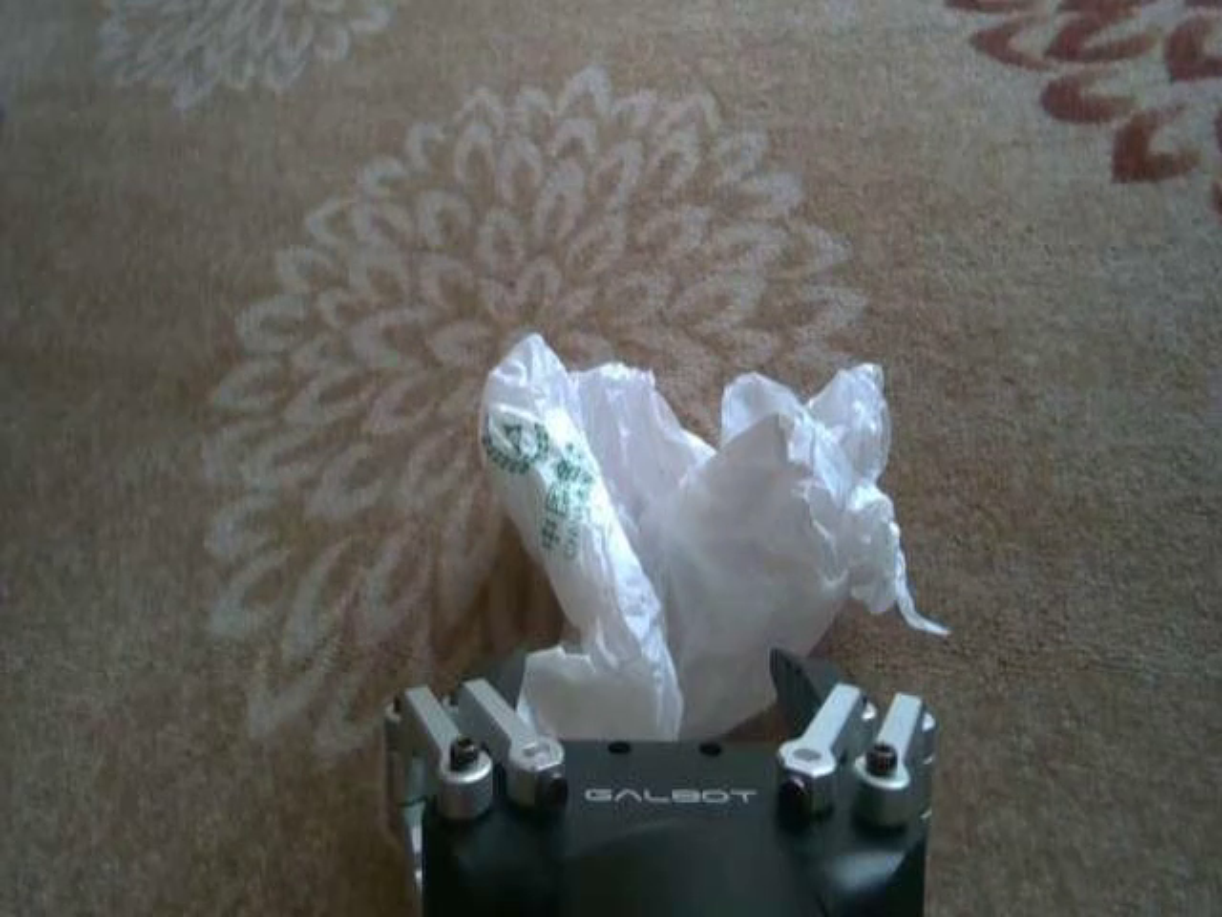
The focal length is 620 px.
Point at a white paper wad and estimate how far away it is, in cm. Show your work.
Location: (694, 558)
Endpoints: (528, 548), (886, 498)
Span in pixels = sqrt((886 - 528)^2 + (548 - 498)^2) = 361 px
Real span ≈ 16.2 cm
Depth = focal length * real span / span in pixels = 620 * 16.2 / 361 = 27.8 cm
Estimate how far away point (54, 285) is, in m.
0.52
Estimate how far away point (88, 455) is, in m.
0.43
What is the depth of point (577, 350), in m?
0.41
